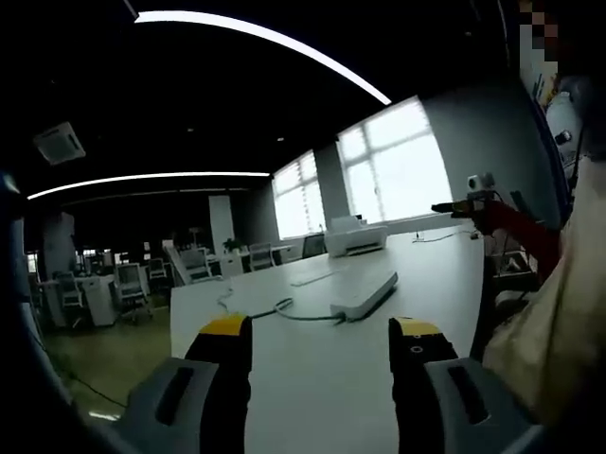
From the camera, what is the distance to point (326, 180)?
370.6cm

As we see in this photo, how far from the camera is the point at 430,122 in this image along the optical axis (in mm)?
2191

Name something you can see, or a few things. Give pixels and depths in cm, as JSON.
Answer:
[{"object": "table", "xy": [312, 377], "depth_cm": 18.9}]

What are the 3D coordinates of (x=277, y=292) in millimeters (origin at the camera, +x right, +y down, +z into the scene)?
(-131, 221, 630)

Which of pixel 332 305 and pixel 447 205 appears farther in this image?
pixel 447 205

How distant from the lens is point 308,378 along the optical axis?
187 millimetres

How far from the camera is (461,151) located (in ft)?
6.411

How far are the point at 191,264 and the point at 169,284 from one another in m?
2.378

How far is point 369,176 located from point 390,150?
55.4cm

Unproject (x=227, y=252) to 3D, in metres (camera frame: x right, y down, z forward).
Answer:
(-1.804, 0.509, 3.704)

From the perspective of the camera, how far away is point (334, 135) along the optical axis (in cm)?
344.2

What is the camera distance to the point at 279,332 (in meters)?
0.332

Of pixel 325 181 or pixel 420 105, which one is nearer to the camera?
pixel 420 105

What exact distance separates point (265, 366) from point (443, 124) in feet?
9.986

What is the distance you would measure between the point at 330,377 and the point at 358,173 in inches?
130.25

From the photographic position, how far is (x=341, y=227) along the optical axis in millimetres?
1598

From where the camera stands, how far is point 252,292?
667 millimetres

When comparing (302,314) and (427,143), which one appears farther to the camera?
(427,143)
